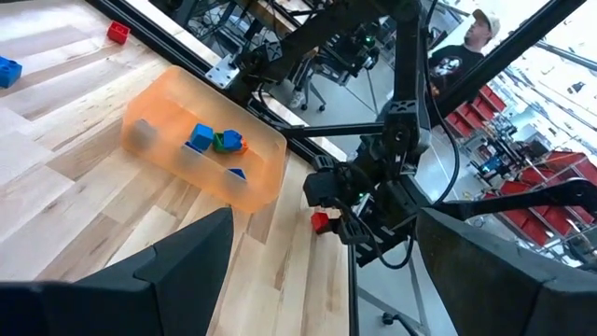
**Question:** Please tell me whether pixel column 144, row 231 or pixel column 569, row 127 is farther from the camera. Answer in a sentence.
**Answer:** Seen from the camera, of pixel column 144, row 231 and pixel column 569, row 127 the further one is pixel column 569, row 127.

**Question:** How far into the scene is pixel column 159, row 215, counting from the camera? Answer in a sentence.
**Answer:** The distance from the camera to pixel column 159, row 215 comes out to 41.0 cm.

**Question:** Find the distance between pixel column 56, row 169 and the camera. Answer in a sentence.
**Answer:** Pixel column 56, row 169 appears at a camera distance of 36.2 cm.

**Question:** Let me check the distance from pixel column 159, row 215 to pixel column 56, row 169. Answer in a sentence.
**Answer:** From pixel column 159, row 215 to pixel column 56, row 169 it is 13.0 cm.

**Question:** Need depth of pixel column 58, row 17 from the camera. Answer in a sentence.
**Answer:** Pixel column 58, row 17 is at a depth of 52.8 cm.

**Question:** How far does the camera sit from pixel column 492, row 105? Answer in a sentence.
**Answer:** Relative to the camera, pixel column 492, row 105 sits at a depth of 481.6 cm.

